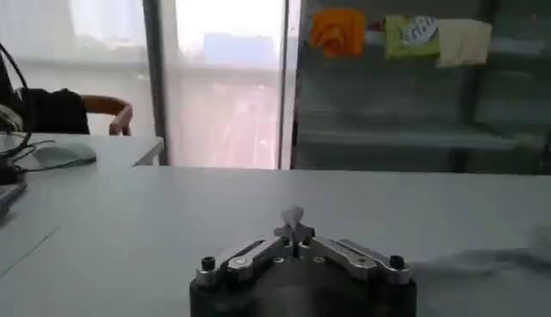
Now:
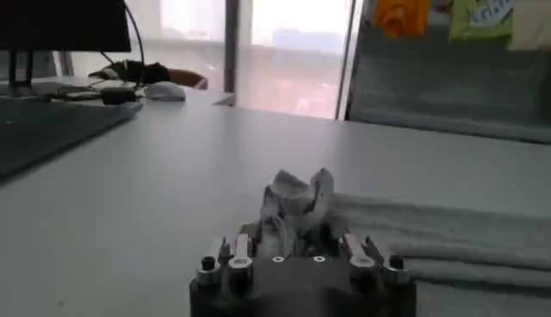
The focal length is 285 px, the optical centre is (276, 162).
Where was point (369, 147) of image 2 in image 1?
[338, 223]
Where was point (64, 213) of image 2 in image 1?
out of view
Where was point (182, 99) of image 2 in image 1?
[92, 161]
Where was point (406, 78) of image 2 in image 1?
[346, 92]
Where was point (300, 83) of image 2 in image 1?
[238, 102]
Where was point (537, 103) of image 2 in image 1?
[460, 109]
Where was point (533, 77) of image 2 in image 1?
[455, 86]
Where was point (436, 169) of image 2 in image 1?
[423, 254]
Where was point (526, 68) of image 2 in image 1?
[448, 78]
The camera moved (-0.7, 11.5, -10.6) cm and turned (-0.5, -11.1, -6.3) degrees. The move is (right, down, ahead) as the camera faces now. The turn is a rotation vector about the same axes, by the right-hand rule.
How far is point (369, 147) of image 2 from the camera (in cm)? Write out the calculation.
In image 1: (338, 223)
Lens distortion: small
With the camera's turn undone = (338, 223) rotated by (0.5, 11.1, 6.3) degrees = (391, 234)
Parallax in y = 234 - 147 = 87 px
Pixels from centre = 234 - 162 = 72 px
Depth = (focal length * move down - pixels from centre * move ahead) / parallax = (285 * 11.5 - 72 * (-10.6)) / 87 = (3277.5 - (-763.2)) / 87 = 4040.7 / 87 = 46.4 cm
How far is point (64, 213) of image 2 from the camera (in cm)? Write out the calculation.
In image 1: out of view, so can't triangulate
Depth by eye: about 22.9 cm
